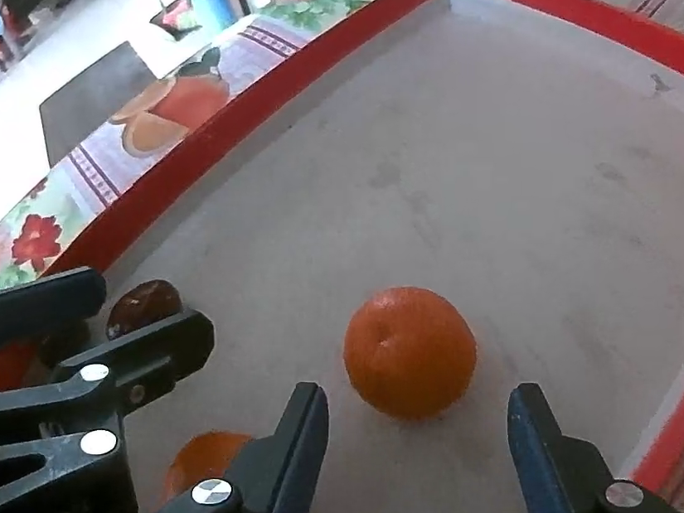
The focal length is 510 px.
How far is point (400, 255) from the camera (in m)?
0.178
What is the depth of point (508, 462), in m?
0.136
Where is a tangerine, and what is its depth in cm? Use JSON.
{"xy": [408, 350], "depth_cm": 12.7}
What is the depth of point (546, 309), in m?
0.159
